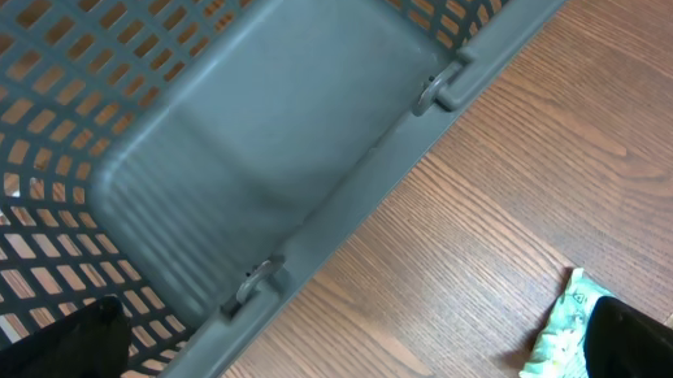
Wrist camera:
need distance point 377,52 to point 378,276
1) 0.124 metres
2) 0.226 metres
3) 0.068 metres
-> 2
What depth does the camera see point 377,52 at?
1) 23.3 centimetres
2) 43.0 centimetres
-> 2
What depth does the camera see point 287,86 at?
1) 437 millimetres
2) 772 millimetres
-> 1
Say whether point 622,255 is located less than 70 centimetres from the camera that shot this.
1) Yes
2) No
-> 1
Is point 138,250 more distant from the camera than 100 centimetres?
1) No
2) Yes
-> 1
